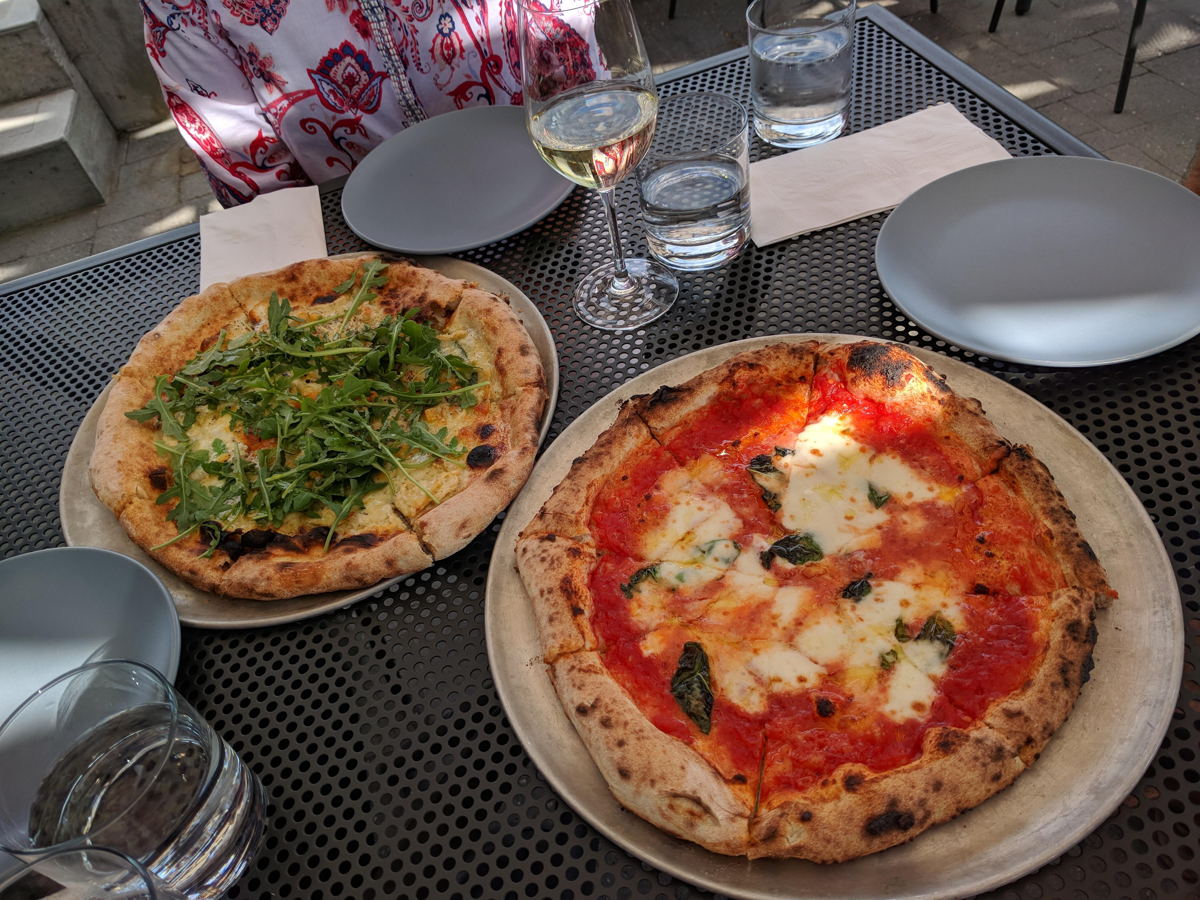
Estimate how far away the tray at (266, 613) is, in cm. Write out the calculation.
Edges: (67, 544), (555, 349)
Physical span ~ 35.5 cm
Span in pixels = sqrt((555 - 67)**2 + (544 - 349)**2) = 526 px
Focal length ~ 900 px
Distance from the camera = focal length * physical span / span in pixels = 900 * 35.5 / 526 = 60.7 cm
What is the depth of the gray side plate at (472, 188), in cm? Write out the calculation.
Edges: (346, 222), (539, 154)
Physical span ~ 17.3 cm
Span in pixels = sqrt((539 - 346)**2 + (222 - 154)**2) = 205 px
Distance from the camera = focal length * physical span / span in pixels = 900 * 17.3 / 205 = 76.0 cm
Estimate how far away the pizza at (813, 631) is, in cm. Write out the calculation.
Edges: (525, 591), (1115, 591)
Physical span ~ 30.2 cm
Span in pixels = 1115 - 525 = 590 px
Distance from the camera = focal length * physical span / span in pixels = 900 * 30.2 / 590 = 46.1 cm
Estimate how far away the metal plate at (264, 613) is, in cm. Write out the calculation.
Edges: (65, 542), (553, 340)
Physical span ~ 35.5 cm
Span in pixels = sqrt((553 - 65)**2 + (542 - 340)**2) = 528 px
Distance from the camera = focal length * physical span / span in pixels = 900 * 35.5 / 528 = 60.5 cm
